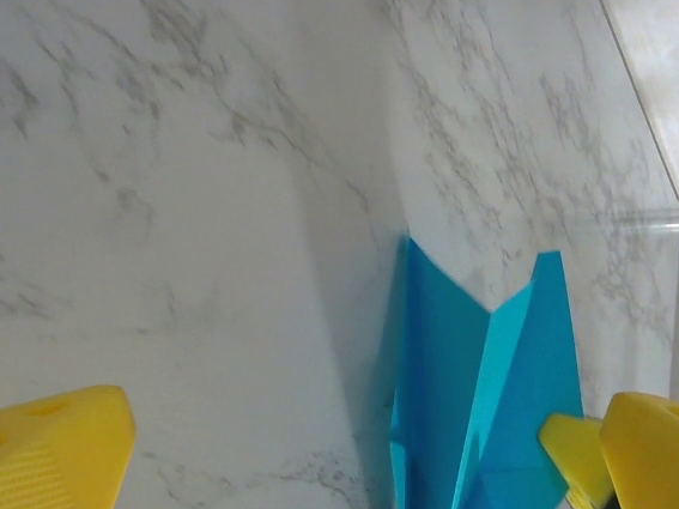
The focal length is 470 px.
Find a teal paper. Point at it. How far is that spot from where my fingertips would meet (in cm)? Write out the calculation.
Where the fingertips would meet: at (367, 414), depth ≈ 9.5 cm
Teal paper: at (485, 377), depth ≈ 19.5 cm
Ahead = object depth - fingertip depth = 19.5 - 9.5 = 10.0 cm
Right of the fingertips ≈ 5.0 cm
Down from the fingertips ≈ 1.6 cm
Distance = sqrt(ahead^2 + right^2 + down^2) = sqrt(10.0^2 + 5.0^2 + 1.6^2) = 11.3 cm
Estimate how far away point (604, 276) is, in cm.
46.7
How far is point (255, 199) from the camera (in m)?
0.17
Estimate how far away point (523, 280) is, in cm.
33.3
